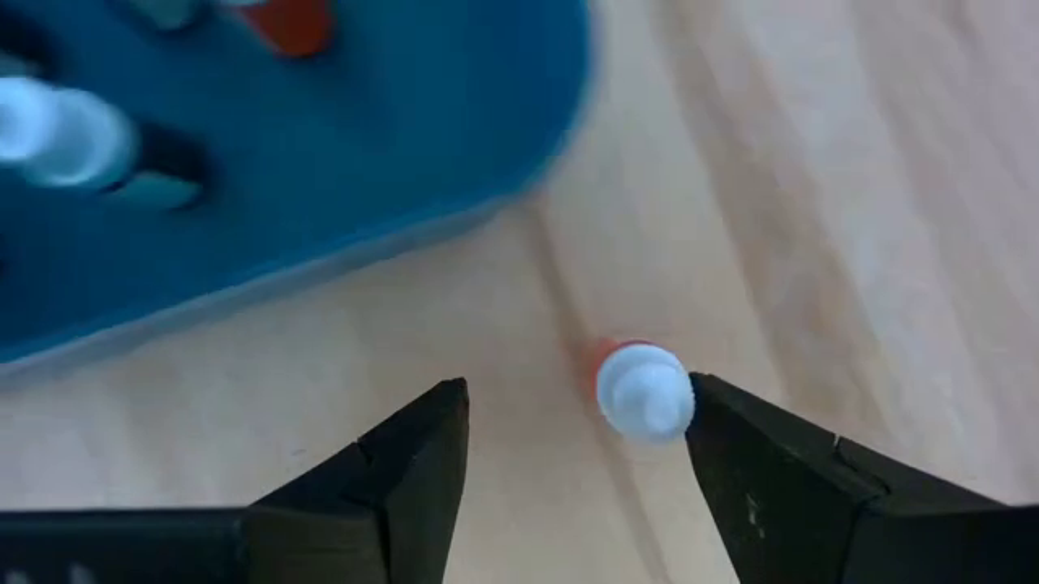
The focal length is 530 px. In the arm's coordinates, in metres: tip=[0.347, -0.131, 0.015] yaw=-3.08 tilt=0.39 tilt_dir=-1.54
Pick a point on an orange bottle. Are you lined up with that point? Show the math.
Orange bottle: pixel (294, 23)
Where the gripper would land: (564, 378)
Offset right in the image ≈ -0.063 m
Offset up in the image ≈ 0.083 m
Image right, in the arm's axes = (cos(yaw), sin(yaw)) = (cos(-3.08), sin(-3.08)) = (-0.998, -0.062)
Image up, in the arm's axes = (-sin(yaw), cos(yaw)) = (0.062, -0.998)
Move = offset right × image right + offset up × image up = -0.063 × (-0.998, -0.062) + 0.083 × (0.062, -0.998) = (0.068, -0.079) m
New position = tip + move = (0.347, -0.131) + (0.068, -0.079) = (0.415, -0.210) m
Distance to move = √(0.068² + (-0.079)²) = 0.104 m
Lined up (within 0.02 m)? 0.104 ≥ 0.02, so no
